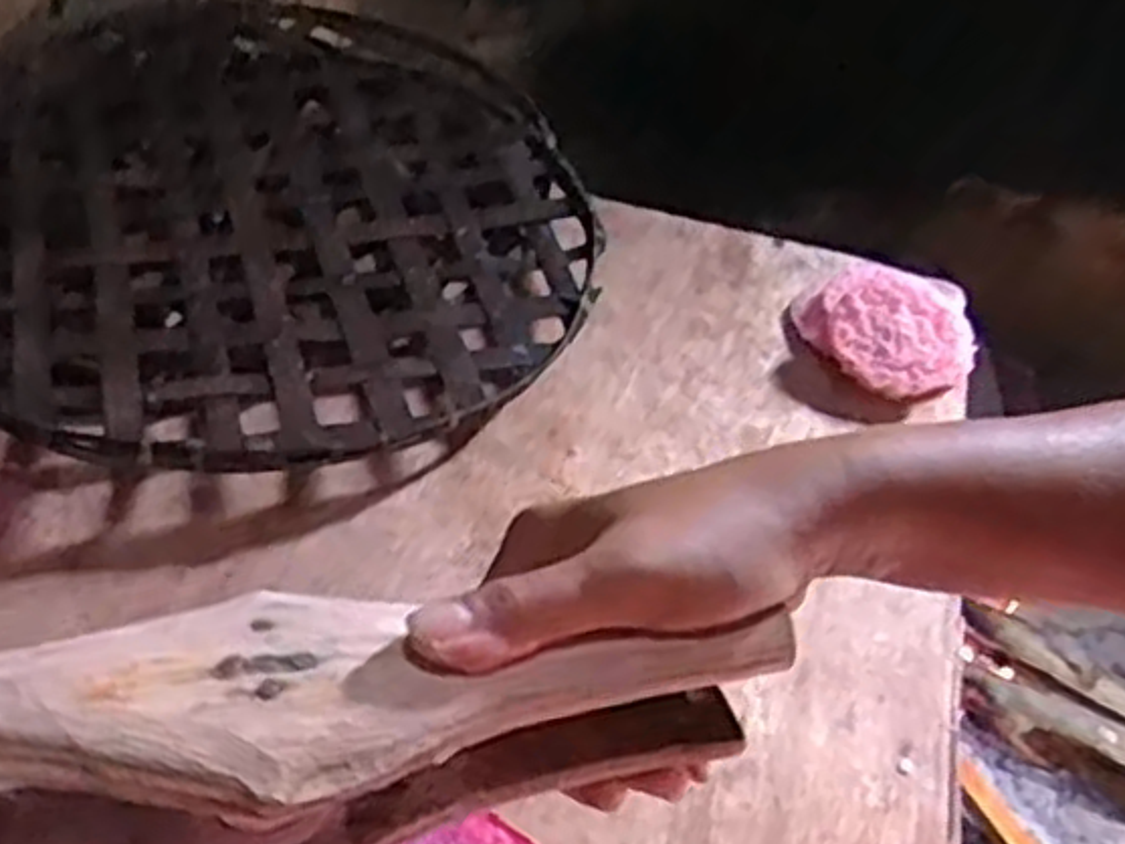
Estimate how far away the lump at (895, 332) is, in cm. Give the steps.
Opposite edges: (795, 329), (974, 330)
Real span ≈ 10.6 cm
Span in pixels = √((974 - 795)² + (330 - 329)²) = 179 px
Focal length ≈ 1230 px
Distance = focal length × real span / span in pixels = 1230 × 10.6 / 179 = 72.8 cm
